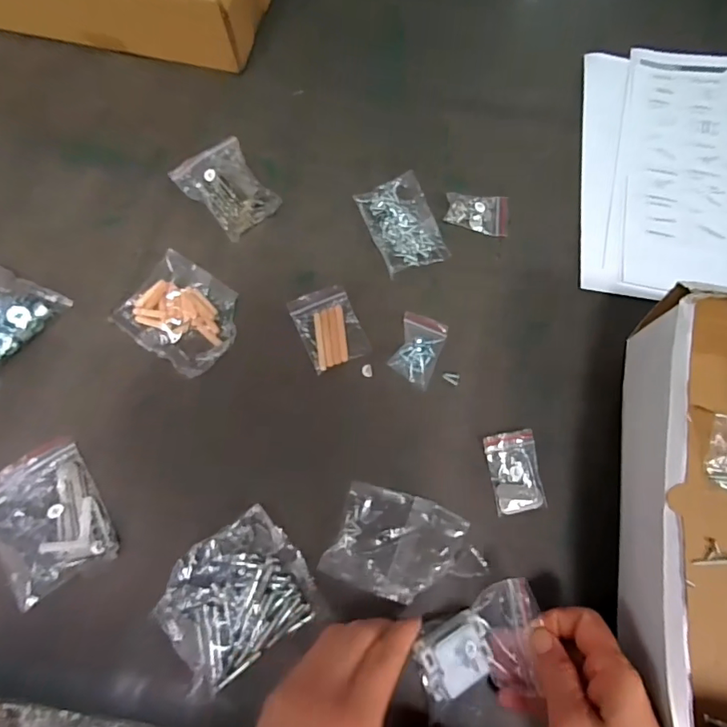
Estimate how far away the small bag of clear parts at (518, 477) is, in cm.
38.1
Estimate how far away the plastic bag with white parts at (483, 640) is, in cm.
32.9
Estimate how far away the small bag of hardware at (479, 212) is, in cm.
46.3
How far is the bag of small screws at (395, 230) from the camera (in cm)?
45.1
